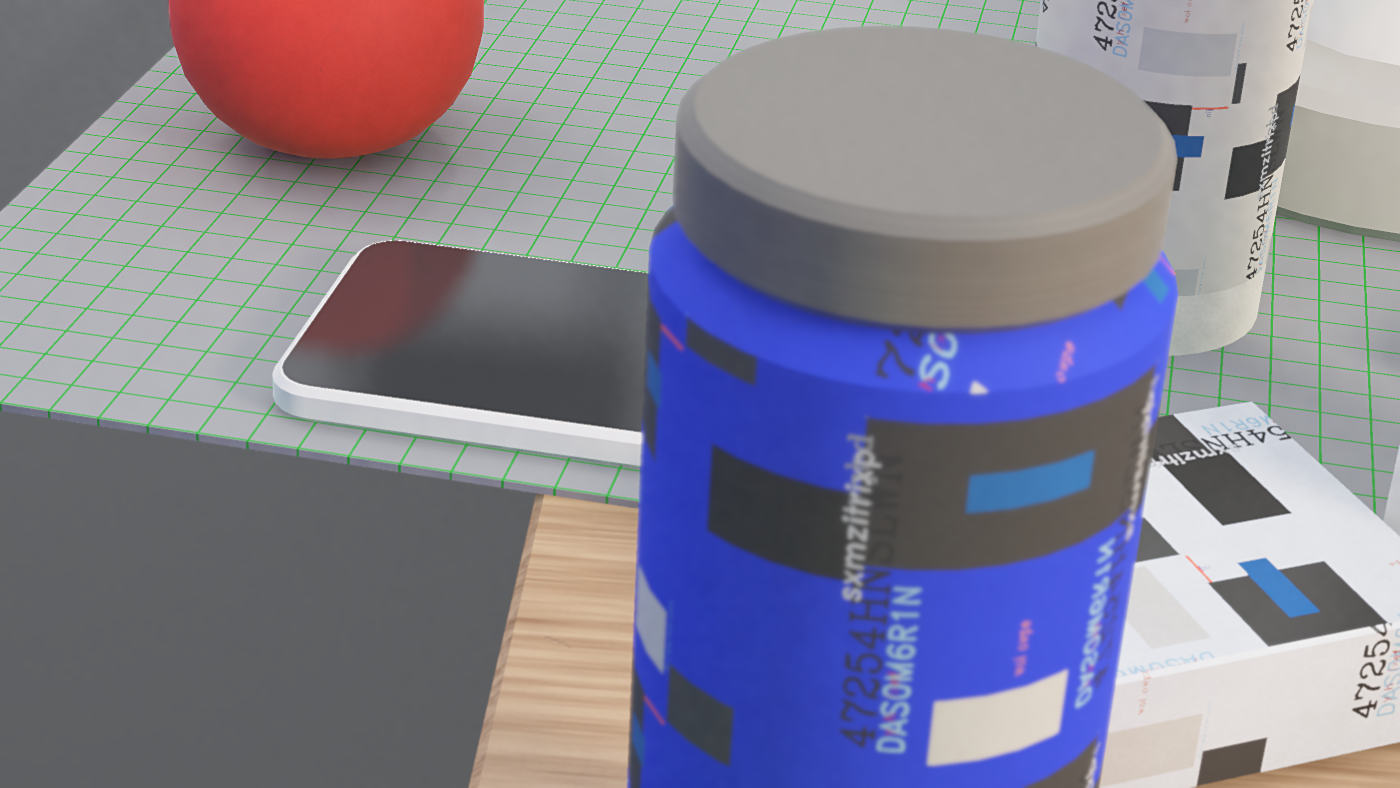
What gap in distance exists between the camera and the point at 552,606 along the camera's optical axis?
0.470 m

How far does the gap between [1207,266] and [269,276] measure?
0.210 meters

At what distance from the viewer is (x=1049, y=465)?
297 millimetres

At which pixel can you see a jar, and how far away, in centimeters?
(896, 415), 29.0 centimeters

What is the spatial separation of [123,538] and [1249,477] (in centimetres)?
148.3

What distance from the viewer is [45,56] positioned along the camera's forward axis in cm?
261.5

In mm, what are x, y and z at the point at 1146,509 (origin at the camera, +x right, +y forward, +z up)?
(80, 455, -21)

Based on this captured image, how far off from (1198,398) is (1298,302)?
57 mm

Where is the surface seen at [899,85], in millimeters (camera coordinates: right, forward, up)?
(25, 313, 38)

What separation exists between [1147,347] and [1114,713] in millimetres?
127

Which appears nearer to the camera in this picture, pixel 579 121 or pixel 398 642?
pixel 579 121

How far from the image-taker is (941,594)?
0.302m

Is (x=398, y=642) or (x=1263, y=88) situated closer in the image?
(x=1263, y=88)

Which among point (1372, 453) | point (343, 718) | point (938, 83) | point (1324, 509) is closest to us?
point (938, 83)

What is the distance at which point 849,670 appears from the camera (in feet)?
1.010

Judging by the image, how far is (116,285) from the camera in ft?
1.863

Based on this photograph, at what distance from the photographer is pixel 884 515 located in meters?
0.296

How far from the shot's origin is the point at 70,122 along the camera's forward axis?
2.477 meters
